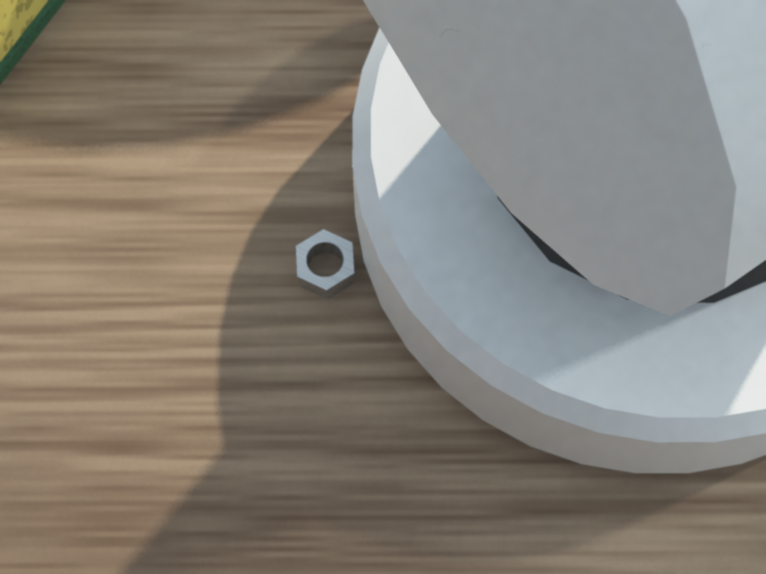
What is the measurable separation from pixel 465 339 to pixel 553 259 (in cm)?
2.5

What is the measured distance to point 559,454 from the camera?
31.7cm

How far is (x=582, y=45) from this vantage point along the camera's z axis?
18.4cm

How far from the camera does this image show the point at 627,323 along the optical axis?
11.65 inches

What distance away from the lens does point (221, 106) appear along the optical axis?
352 mm

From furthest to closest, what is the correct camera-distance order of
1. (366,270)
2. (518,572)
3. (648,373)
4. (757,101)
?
(366,270), (518,572), (648,373), (757,101)

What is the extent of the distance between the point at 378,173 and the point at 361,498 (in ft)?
0.23

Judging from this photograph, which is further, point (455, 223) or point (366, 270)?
point (366, 270)

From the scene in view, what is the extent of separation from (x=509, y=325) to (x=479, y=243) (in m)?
0.02

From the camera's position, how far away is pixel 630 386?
291 mm

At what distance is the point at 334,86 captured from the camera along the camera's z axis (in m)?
0.35

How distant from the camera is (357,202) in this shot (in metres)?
0.32

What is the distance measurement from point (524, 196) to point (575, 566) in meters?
0.11

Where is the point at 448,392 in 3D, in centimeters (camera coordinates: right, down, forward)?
(1.4, 2.3, 32.3)

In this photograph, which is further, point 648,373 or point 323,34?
point 323,34

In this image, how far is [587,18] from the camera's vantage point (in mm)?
178

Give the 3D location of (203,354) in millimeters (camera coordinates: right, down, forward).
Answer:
(-41, 15, 331)
